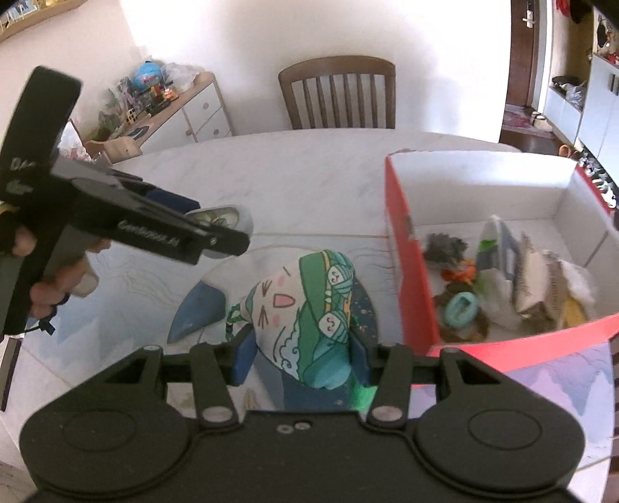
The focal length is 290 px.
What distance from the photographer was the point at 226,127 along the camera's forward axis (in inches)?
47.78

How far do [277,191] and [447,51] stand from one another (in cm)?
100.5

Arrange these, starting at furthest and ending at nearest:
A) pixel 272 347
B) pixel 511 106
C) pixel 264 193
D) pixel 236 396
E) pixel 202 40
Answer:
1. pixel 511 106
2. pixel 202 40
3. pixel 264 193
4. pixel 236 396
5. pixel 272 347

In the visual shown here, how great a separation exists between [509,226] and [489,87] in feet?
3.32

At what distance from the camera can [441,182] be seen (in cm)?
29.5

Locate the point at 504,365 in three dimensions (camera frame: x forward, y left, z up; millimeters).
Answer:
(193, -174, -87)

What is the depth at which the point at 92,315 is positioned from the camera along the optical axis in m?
0.37

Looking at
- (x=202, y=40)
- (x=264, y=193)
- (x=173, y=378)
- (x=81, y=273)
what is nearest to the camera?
(x=173, y=378)

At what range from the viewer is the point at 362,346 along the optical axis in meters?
0.11

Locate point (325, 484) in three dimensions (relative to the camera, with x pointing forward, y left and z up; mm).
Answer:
(38, -4, -37)

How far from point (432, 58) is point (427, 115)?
27.1 centimetres

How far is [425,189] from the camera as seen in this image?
305 mm

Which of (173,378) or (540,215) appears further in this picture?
(540,215)

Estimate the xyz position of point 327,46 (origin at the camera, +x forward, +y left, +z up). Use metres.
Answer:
(0.898, -0.094, 0.862)

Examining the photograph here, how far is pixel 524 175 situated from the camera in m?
0.27

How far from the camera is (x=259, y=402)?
256mm

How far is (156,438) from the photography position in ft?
0.14

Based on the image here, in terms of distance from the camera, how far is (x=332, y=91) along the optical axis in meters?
1.01

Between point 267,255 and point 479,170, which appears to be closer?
point 479,170

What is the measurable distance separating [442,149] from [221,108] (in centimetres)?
107.3

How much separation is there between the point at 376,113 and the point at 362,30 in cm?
36.5

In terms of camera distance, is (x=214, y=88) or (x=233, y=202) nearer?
(x=233, y=202)

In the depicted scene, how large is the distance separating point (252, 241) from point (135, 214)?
0.872 feet
